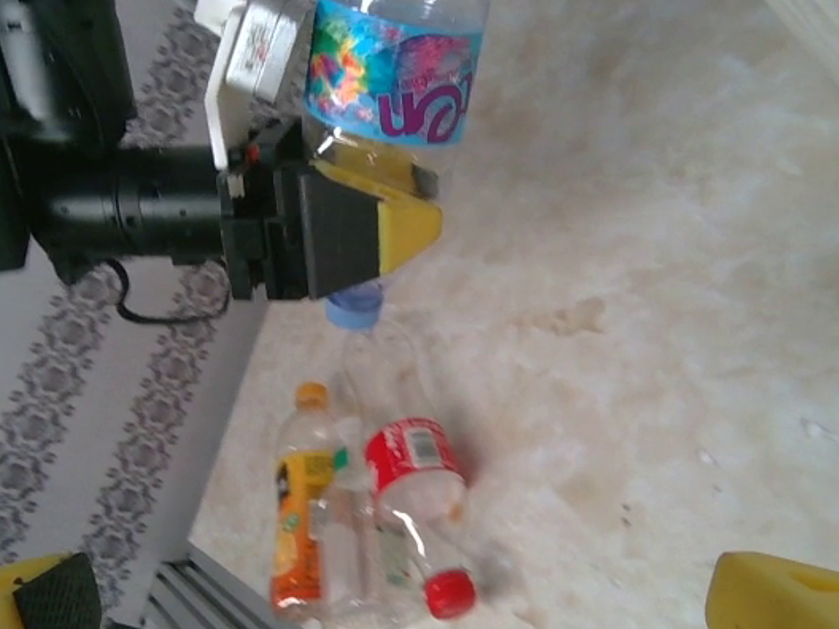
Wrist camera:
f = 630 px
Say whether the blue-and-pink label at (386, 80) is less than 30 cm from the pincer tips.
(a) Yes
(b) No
a
